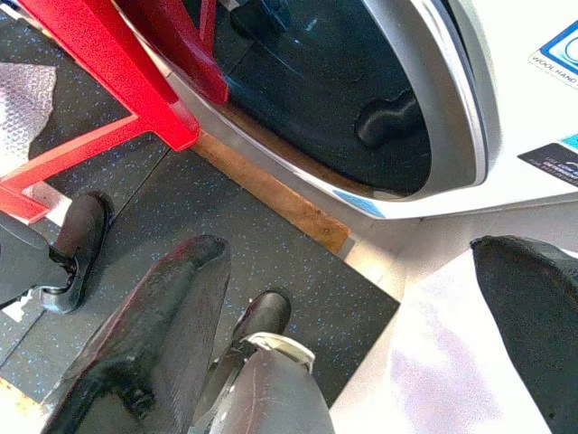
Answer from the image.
1. does point (526, 90) sit closer to the lens than the dark floor mat at pixel (270, 272) does
Return a boolean.
True
2. Is distance camera to point (107, 303) smaller than 40 cm? Return a boolean.
False
3. I'd like the distance from the camera to point (352, 273). (Unit: centimeters)
Roughly 65.2 cm
